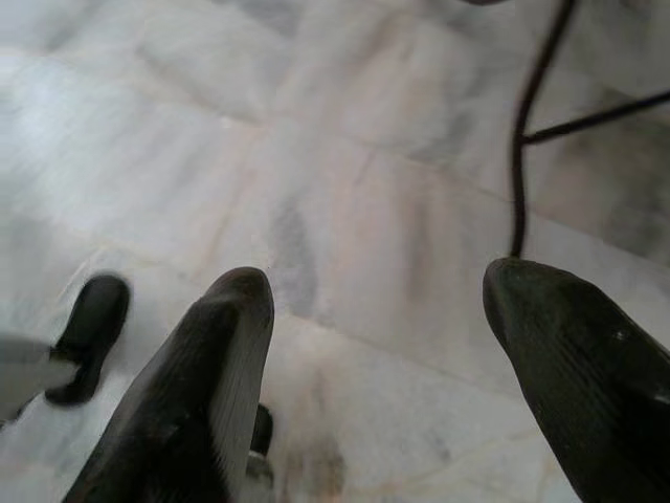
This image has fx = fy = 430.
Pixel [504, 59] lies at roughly 877mm from the camera.
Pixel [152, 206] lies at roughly 680mm from the camera.
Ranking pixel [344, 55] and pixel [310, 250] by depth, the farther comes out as pixel [344, 55].
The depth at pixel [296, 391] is 665mm.
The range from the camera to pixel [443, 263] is 746mm.
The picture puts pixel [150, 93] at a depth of 718mm.
